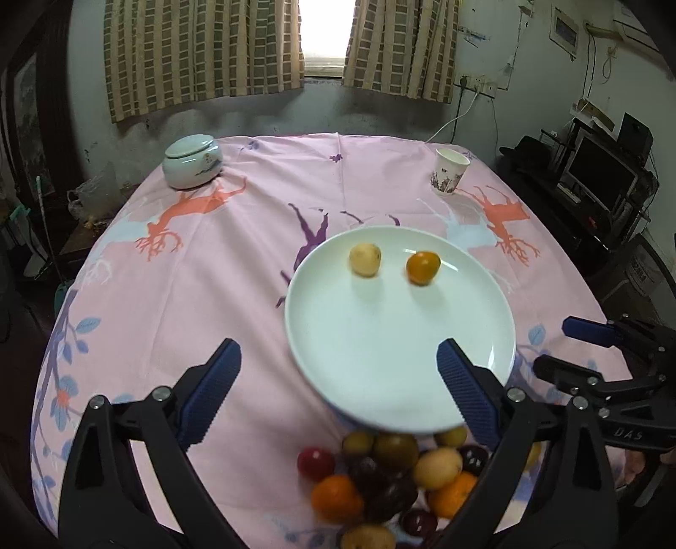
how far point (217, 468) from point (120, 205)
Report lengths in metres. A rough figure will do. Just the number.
1.11
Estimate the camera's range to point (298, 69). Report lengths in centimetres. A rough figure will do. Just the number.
80
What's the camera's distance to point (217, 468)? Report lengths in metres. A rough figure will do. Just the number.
0.16
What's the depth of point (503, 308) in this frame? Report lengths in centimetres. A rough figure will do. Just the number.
26
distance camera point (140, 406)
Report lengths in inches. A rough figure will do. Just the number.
2
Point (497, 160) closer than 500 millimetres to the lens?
No
